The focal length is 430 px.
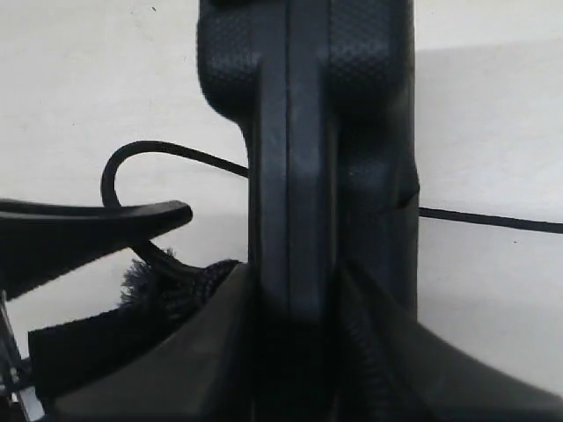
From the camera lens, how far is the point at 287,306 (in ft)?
0.34

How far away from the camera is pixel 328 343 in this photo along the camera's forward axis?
0.10m

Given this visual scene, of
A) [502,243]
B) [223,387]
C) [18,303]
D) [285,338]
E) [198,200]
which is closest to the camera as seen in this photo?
[223,387]

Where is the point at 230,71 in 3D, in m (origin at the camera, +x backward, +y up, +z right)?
(-0.112, 0.031, -0.013)

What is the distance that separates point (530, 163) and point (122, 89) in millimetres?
334

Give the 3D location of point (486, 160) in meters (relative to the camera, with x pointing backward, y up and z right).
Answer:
(-0.297, 0.022, 0.140)

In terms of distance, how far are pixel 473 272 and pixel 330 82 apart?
235mm

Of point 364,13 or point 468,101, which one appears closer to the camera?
point 364,13

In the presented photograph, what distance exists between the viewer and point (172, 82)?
379 millimetres

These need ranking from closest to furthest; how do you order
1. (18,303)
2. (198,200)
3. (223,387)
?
(223,387) → (198,200) → (18,303)

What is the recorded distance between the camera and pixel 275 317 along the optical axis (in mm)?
104

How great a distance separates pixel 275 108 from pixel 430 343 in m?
0.06

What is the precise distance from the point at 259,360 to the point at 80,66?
0.39 metres

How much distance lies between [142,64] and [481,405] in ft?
1.29

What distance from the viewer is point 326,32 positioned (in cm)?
10.7

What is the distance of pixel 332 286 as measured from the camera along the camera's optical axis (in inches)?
4.15

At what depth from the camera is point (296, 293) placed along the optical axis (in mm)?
103

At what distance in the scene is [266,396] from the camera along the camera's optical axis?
106 mm

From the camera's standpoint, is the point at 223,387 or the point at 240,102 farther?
the point at 240,102

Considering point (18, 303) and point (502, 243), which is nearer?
point (502, 243)

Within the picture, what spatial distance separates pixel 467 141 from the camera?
0.30 metres

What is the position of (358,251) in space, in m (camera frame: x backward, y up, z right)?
(-0.134, -0.018, 0.024)

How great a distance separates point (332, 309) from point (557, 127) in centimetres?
25.6
